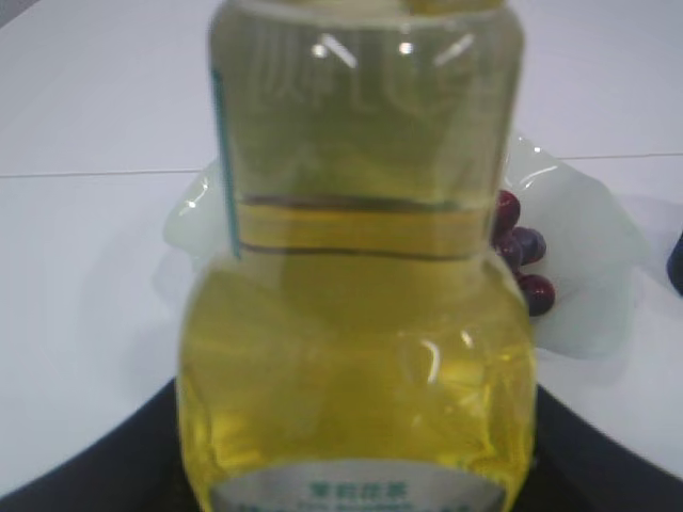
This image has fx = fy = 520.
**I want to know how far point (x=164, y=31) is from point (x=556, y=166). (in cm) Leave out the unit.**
52.8

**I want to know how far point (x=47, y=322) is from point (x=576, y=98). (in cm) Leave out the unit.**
48.8

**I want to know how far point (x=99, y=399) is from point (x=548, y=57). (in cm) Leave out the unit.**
58.7

